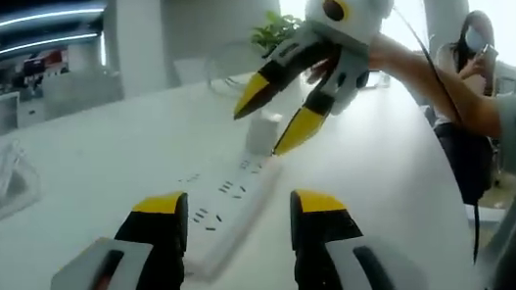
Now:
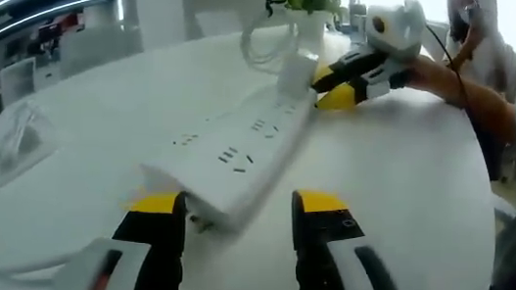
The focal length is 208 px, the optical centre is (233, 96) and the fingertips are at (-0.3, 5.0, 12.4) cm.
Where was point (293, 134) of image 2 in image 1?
[259, 194]
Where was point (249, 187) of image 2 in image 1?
[219, 245]
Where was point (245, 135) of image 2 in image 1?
[214, 196]
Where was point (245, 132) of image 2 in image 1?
[214, 193]
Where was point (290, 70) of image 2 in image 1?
[257, 131]
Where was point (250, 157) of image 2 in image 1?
[219, 216]
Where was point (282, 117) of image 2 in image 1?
[249, 177]
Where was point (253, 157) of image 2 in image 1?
[221, 216]
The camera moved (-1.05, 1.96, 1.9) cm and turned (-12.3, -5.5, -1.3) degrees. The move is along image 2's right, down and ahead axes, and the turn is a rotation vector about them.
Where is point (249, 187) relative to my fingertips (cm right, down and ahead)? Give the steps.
Same point in image 1: (219, 245)
Lens distortion: too large to triangulate
Estimated depth ≈ 13.1 cm
Right of the camera ≈ 1.1 cm
Down from the camera ≈ 6.2 cm
Offset = (right, down, depth) − fingertips = (1.1, 6.2, 13.1) − (-0.3, 5.0, 12.4) = (1.4, 1.2, 0.7) cm
Between the fingers? maybe
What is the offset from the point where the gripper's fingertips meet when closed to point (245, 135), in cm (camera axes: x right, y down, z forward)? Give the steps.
Same point in image 1: (214, 196)
Lens distortion: too large to triangulate
Estimated depth ≈ 17.3 cm
Right of the camera = (x − centre x) × depth / focal length = (245 − 233) × 17.3 / 208 = 1.0 cm
Down from the camera = (y − centre y) × depth / focal length = (135 − 96) × 17.3 / 208 = 3.2 cm
Offset = (right, down, depth) − fingertips = (1.0, 3.2, 17.3) − (-0.3, 5.0, 12.4) = (1.3, -1.8, 4.9) cm
Between the fingers? no
